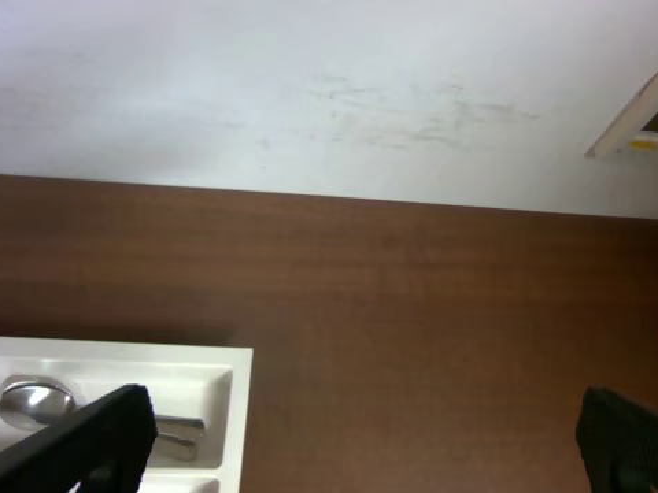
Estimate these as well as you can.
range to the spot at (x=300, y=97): 0.49 m
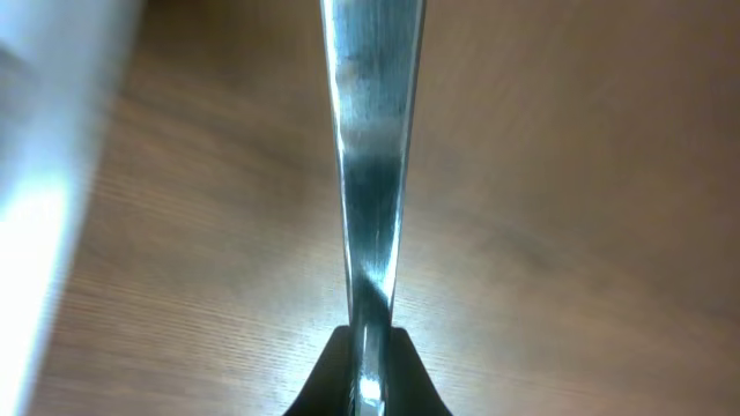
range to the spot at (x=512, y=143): 0.21 m
